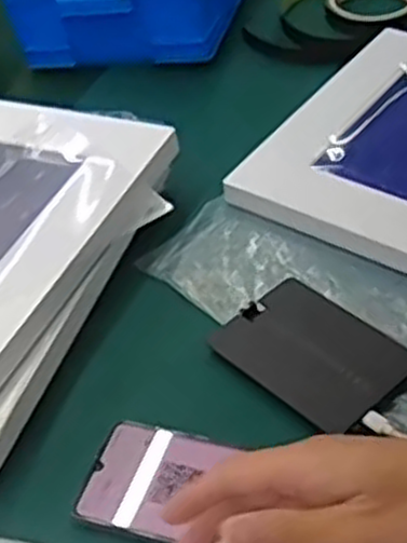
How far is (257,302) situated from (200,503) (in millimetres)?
237

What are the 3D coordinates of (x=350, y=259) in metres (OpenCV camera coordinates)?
(0.106, -0.008, 0.618)

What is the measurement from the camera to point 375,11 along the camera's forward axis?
830 millimetres

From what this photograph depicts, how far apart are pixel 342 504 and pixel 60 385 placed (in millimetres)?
266

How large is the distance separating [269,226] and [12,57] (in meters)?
0.391

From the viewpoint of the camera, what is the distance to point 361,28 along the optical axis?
0.809 m

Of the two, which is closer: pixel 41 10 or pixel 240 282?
pixel 240 282

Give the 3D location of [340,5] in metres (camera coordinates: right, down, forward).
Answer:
(0.131, -0.250, 0.842)

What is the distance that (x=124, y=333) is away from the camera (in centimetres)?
58.0

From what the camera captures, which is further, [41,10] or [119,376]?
[41,10]

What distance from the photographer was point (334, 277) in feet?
1.983

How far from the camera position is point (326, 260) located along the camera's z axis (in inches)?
24.39

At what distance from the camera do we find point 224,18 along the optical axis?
809 millimetres

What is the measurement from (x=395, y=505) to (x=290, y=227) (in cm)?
34.9

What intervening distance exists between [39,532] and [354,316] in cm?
24.1

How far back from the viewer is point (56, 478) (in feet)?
1.642

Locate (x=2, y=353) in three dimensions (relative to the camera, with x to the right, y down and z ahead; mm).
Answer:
(-123, 51, 533)

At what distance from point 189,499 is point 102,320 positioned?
23.9 centimetres

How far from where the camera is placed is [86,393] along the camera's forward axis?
544 mm

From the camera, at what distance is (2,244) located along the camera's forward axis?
1.941 feet
